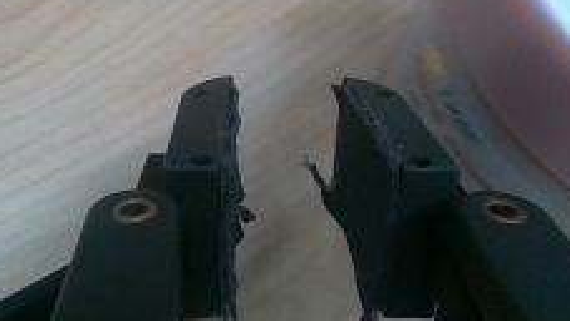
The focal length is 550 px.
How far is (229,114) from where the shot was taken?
0.10 metres

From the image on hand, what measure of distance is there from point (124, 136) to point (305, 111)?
0.156 ft

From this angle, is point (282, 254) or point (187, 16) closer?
point (282, 254)

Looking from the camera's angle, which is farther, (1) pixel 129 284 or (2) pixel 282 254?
(2) pixel 282 254

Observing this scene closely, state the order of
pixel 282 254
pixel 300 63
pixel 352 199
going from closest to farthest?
pixel 352 199 < pixel 282 254 < pixel 300 63

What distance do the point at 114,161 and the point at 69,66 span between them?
0.03m

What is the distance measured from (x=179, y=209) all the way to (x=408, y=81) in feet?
0.21

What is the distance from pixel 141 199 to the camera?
73 mm

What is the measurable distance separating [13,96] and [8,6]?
3.0 cm

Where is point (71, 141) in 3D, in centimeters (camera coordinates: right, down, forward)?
(-5.3, -0.5, 13.1)

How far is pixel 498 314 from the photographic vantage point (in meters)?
0.06

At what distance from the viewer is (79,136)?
13.2cm

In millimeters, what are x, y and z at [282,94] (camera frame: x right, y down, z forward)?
(-1, -18, 147)

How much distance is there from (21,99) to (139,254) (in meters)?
0.09

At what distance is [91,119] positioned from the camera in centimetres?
13.5

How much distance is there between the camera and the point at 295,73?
15.0cm

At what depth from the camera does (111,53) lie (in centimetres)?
14.3

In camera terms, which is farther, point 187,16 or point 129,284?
point 187,16

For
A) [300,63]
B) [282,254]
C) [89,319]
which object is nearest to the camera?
[89,319]

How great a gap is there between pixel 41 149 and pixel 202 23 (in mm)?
57

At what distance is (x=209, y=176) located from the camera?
0.07 metres

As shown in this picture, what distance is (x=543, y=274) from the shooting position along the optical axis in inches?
2.51

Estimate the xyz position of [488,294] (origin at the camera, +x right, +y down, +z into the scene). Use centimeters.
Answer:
(2.3, 1.5, 6.5)
